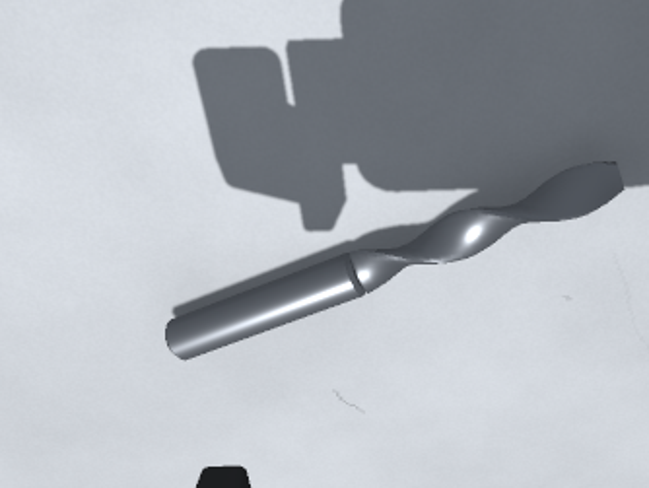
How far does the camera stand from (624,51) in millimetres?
124

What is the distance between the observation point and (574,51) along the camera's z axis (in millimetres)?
125

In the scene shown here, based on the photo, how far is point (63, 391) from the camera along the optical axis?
0.605ft

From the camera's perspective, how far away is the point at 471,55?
127mm

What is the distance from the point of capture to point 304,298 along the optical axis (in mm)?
150

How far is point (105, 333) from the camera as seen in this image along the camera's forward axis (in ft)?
0.565

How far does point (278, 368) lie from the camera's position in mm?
175

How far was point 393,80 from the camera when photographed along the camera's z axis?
13.1 centimetres
